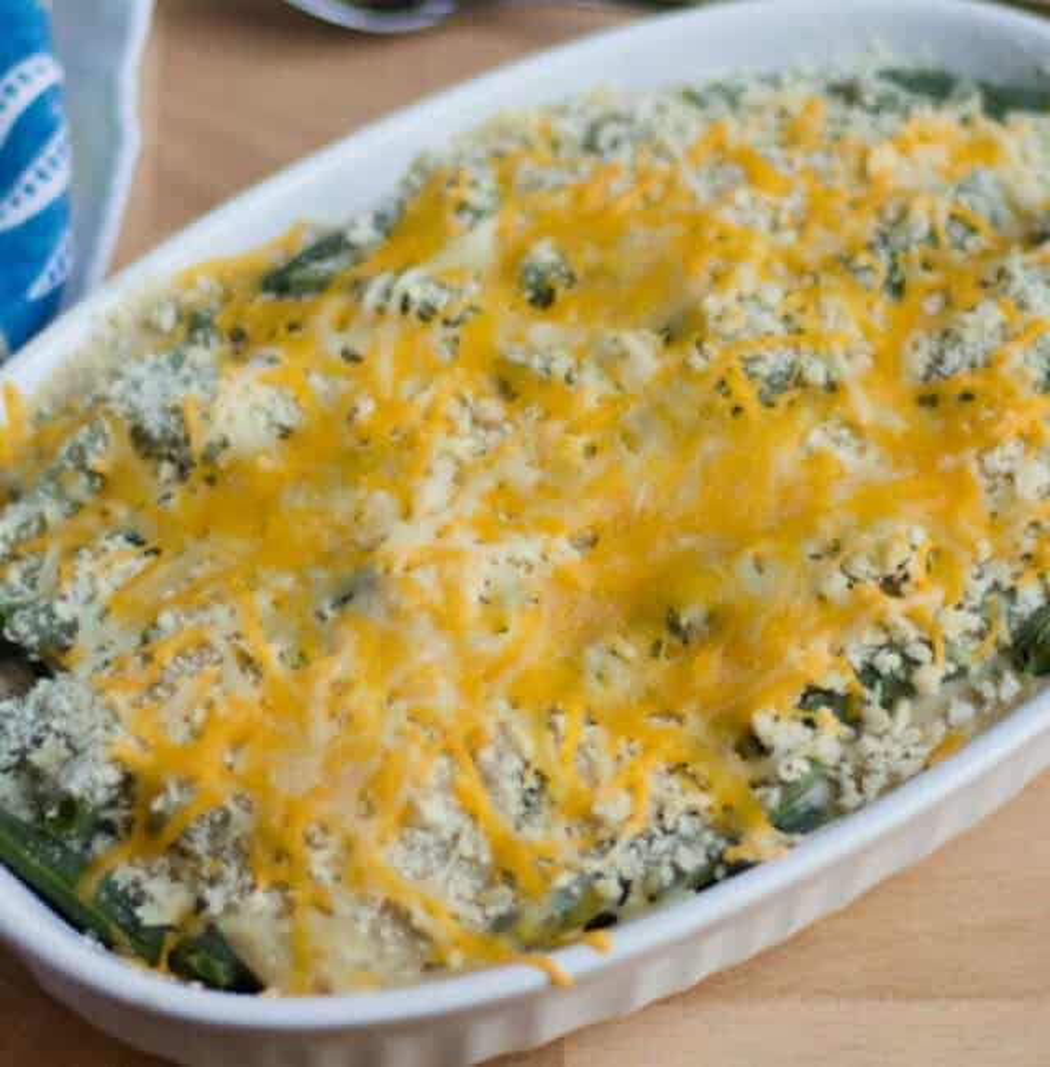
(1) What's the camera's distance to the green bean located at (x=310, y=268)?
Solution: ~21.8 in
(2) Give your best guess for how wide the green bean located at (x=310, y=268) is.
Solution: ~0.4 in
